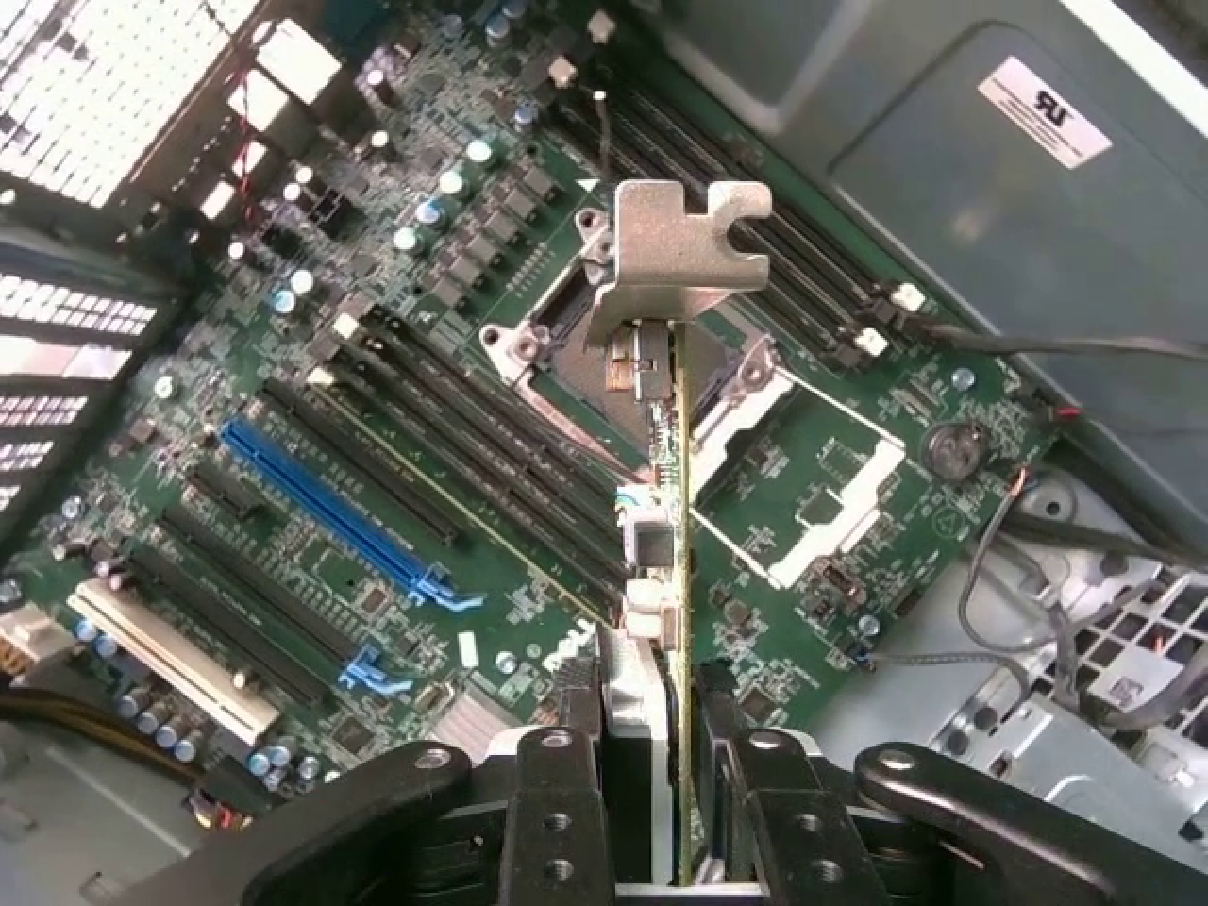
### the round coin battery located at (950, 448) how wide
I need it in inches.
1.0 in

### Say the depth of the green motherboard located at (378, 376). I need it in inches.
10.8 in

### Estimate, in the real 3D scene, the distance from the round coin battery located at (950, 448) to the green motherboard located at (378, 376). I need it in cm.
21.5 cm

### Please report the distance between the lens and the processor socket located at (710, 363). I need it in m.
0.276 m

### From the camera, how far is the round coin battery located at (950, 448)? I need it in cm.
27.8 cm

